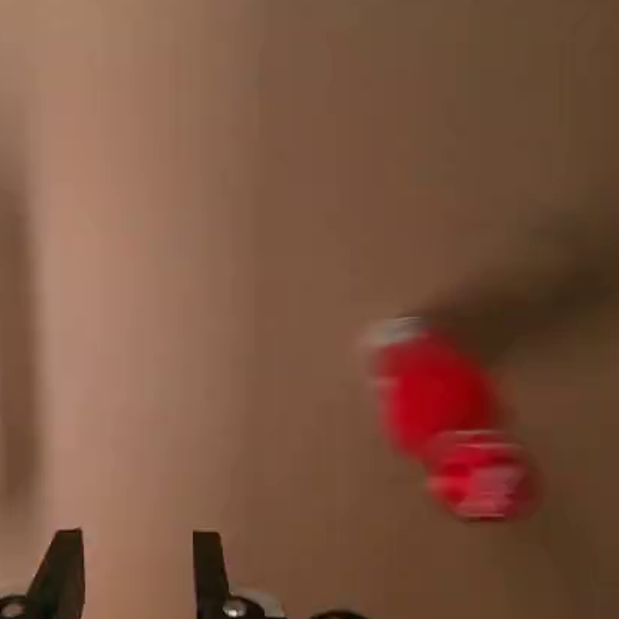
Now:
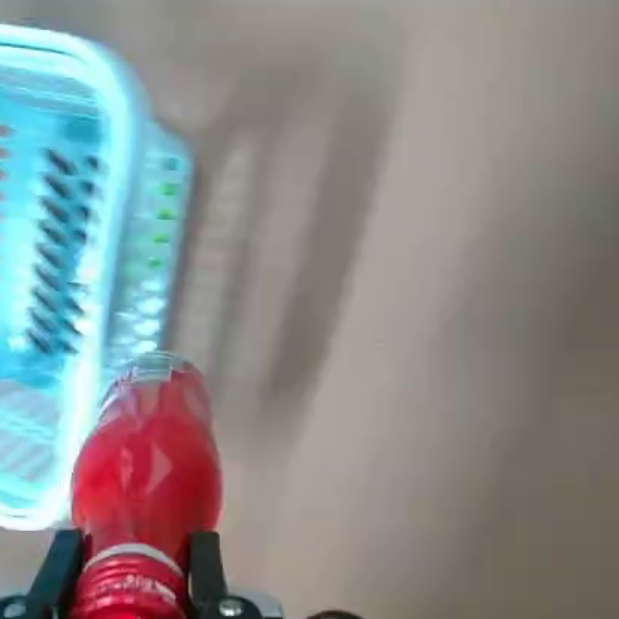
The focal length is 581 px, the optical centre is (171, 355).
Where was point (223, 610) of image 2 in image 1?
on the gripper
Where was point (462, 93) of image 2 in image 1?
[86, 172]
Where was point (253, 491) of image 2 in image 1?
hidden
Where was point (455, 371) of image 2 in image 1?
[165, 447]
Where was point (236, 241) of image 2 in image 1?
out of view
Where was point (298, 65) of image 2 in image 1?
out of view
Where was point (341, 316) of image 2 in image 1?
[47, 412]
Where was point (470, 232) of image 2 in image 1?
[135, 307]
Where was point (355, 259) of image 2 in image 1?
[41, 353]
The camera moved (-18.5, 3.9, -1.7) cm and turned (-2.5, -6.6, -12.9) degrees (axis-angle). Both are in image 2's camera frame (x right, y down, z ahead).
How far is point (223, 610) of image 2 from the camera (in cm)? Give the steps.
Match in image 1: it moves with the camera, so can't triangulate
Depth ≈ 10.7 cm
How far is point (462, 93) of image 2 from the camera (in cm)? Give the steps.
Match in image 1: (86, 172)
Lens distortion: small
With the camera's turn undone = (86, 172) rotated by (2.5, 6.6, 12.9) degrees = (198, 138)
Shift in x = 198 - 462 = -264 px
Pixels from centre = 198 - 171 = 27 px
Depth = (focal length * move right - pixels from centre * move ahead) / shift = (581 * (-18.5) - 27 * (-1.7)) / (-264) = (-10748.5 - (-45.9)) / (-264) = -10702.6 / (-264) = 40.5 cm
